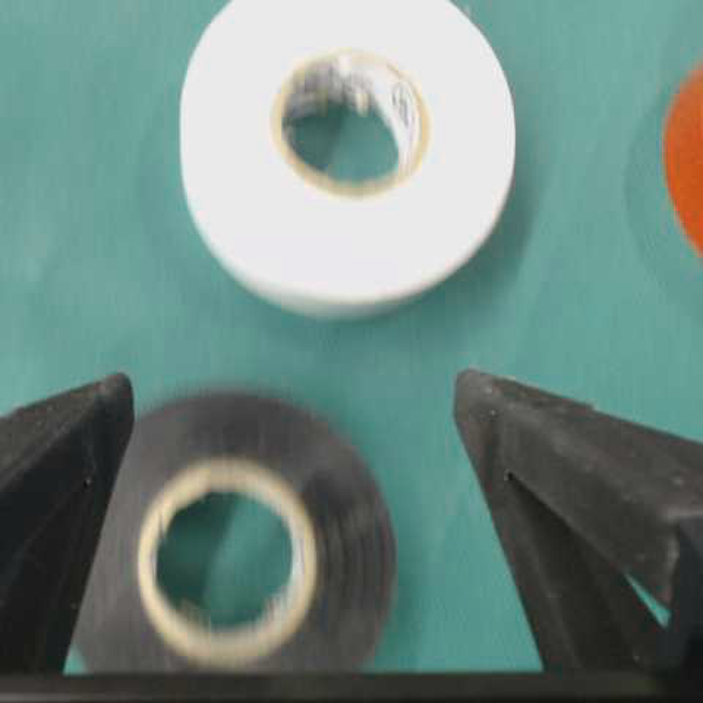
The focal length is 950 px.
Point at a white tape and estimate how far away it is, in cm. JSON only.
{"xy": [327, 248], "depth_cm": 21.0}
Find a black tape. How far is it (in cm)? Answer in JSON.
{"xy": [273, 432], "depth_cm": 20.3}
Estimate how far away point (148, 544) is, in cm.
19.8
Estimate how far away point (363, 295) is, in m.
0.209
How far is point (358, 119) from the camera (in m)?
0.236
